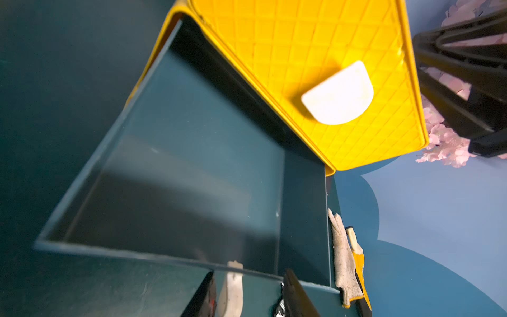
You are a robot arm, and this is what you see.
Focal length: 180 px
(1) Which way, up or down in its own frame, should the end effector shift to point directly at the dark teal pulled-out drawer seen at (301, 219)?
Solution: Down.
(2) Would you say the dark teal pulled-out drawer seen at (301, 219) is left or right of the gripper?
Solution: Right.
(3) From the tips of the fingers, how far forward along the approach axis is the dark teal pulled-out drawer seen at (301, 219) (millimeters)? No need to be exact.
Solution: 83mm.
